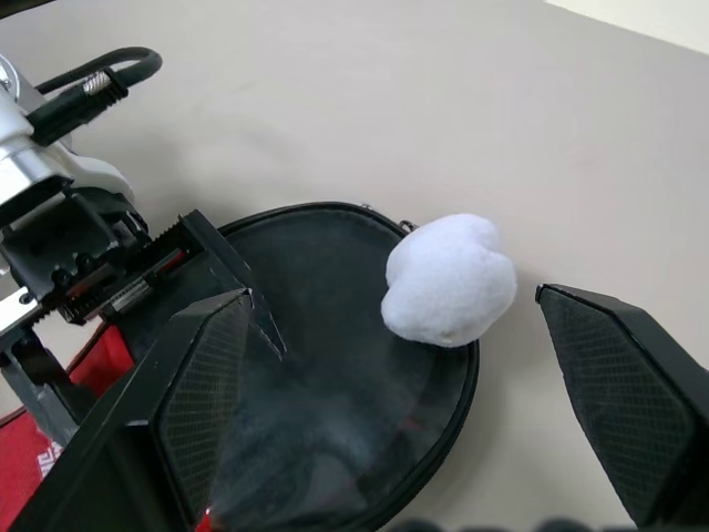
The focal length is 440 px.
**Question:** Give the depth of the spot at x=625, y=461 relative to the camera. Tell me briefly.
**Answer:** 7.2 cm from the camera.

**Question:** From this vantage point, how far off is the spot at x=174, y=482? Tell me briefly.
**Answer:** About 6.3 cm from the camera.

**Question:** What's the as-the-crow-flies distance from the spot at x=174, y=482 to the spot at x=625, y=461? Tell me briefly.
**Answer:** About 7.2 cm.

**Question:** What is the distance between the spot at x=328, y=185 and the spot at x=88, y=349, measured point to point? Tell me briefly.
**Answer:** Straight line: 16.4 cm.

